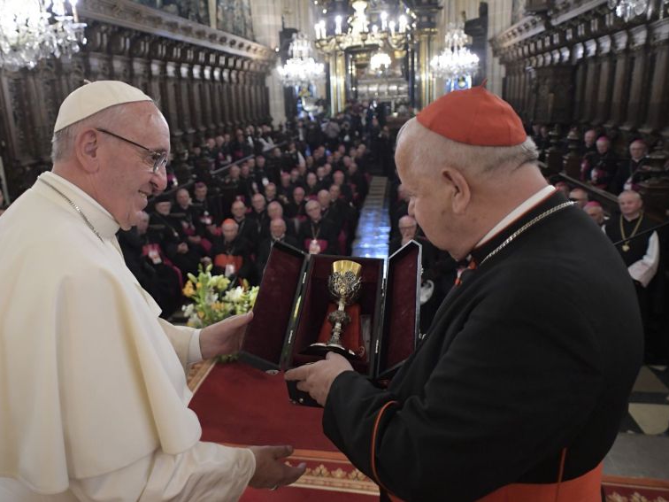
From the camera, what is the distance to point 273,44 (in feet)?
84.3

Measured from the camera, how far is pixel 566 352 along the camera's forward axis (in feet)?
3.54

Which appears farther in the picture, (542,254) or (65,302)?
(65,302)

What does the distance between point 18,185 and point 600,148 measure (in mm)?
10638

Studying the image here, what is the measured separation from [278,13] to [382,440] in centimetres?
2750

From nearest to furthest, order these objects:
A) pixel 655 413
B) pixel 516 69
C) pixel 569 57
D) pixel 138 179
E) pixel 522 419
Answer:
1. pixel 522 419
2. pixel 138 179
3. pixel 655 413
4. pixel 569 57
5. pixel 516 69

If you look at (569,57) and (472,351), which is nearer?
(472,351)

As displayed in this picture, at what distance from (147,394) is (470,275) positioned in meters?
1.00

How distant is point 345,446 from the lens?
4.59 ft

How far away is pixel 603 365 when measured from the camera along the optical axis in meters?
1.11

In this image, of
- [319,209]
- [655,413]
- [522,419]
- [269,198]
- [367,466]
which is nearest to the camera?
[522,419]

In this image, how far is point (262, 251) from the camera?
7203 millimetres

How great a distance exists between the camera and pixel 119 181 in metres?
1.70

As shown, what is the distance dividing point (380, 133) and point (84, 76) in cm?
1363

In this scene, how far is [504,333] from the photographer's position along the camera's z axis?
1103 millimetres

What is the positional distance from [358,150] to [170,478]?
15.5m

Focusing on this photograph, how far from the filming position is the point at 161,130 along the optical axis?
175 centimetres

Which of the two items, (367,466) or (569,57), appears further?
(569,57)

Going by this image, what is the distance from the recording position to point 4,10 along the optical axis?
517cm

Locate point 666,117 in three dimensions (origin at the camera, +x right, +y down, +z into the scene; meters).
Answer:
(6.31, -2.54, 9.67)

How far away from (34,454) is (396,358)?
4.15 feet

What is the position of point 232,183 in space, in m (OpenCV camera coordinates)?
(-2.25, -1.48, 11.32)

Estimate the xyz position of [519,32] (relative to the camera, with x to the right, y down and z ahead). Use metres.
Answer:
(6.80, -8.02, 18.72)
